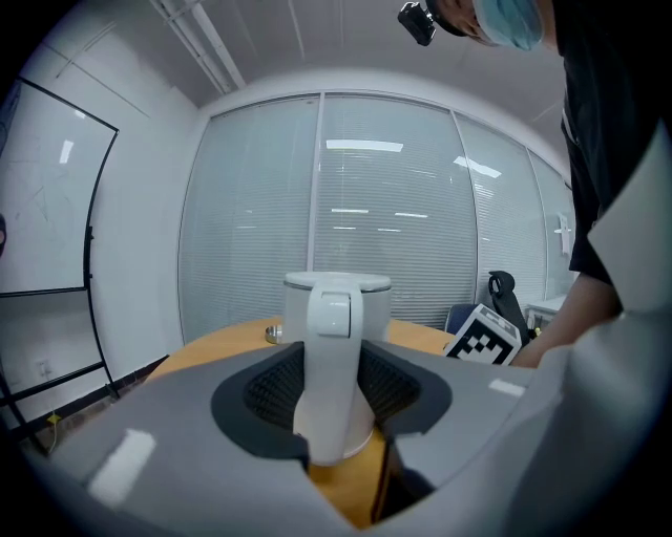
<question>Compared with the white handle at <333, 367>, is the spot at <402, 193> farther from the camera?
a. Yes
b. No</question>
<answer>a</answer>
